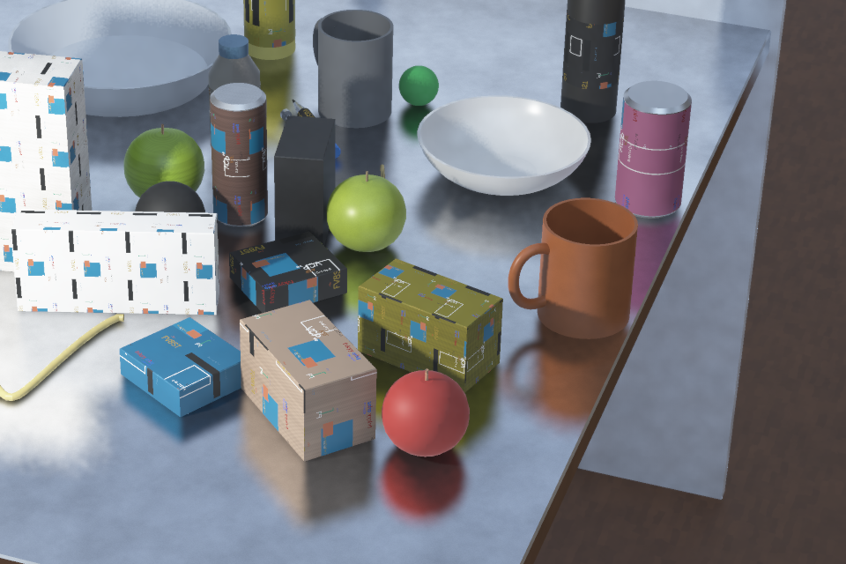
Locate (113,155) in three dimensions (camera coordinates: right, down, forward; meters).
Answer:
(-0.316, -0.129, 2.213)

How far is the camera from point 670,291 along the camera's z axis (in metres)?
2.727

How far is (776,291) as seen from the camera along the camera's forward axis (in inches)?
130.16

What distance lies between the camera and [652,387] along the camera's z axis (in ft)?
9.218

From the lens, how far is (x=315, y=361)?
178.0 cm

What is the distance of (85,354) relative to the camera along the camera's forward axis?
1.908 meters

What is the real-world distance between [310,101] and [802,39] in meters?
1.940

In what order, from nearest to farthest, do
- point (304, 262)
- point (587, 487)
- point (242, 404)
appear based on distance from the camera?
point (242, 404) → point (304, 262) → point (587, 487)

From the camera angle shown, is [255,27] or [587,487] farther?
[587,487]

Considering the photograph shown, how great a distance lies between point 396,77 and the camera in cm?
237.7

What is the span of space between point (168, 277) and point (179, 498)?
0.274m

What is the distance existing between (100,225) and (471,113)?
478 millimetres

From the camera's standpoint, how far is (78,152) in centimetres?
197.6

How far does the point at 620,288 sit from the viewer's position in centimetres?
193.3

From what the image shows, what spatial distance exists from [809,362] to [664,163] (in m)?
1.121

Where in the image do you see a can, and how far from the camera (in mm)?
(239, 154), 2051 mm

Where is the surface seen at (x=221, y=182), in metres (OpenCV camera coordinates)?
(-0.193, -0.095, 2.073)
